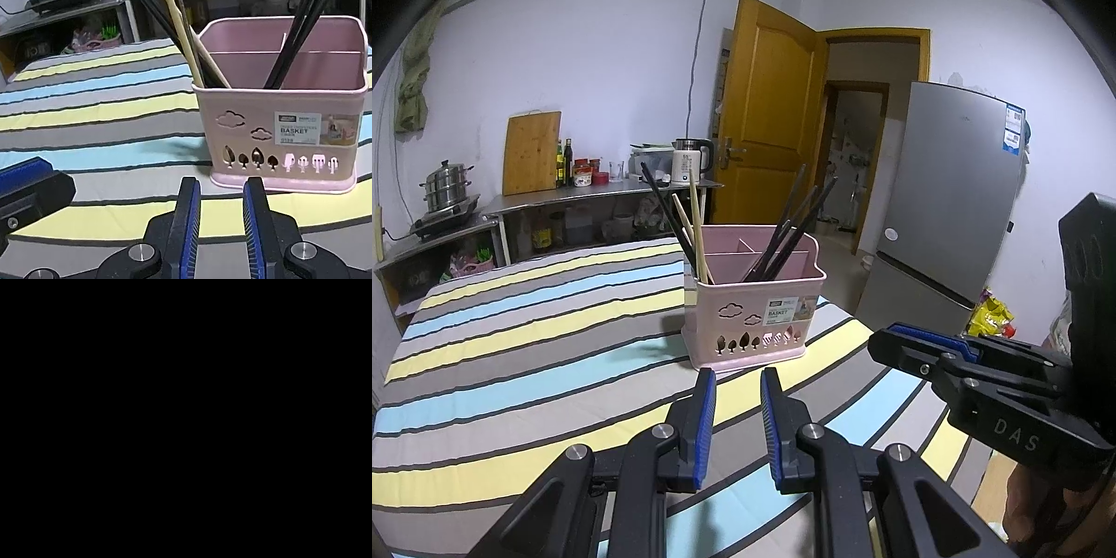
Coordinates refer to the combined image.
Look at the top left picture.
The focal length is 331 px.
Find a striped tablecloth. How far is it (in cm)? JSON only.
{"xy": [103, 110], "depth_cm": 48.4}
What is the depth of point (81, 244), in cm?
27.5
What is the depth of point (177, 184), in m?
0.331
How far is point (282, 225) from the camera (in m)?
0.093
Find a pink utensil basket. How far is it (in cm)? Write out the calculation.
Pixel: (283, 129)
Endpoints: (197, 102), (363, 105)
Size in pixels = √((363 - 197)² + (105 - 102)²) = 166 px
Real size ≈ 13.8 cm
Distance = focal length · real size / size in pixels = 331 · 13.8 / 166 = 27.5 cm
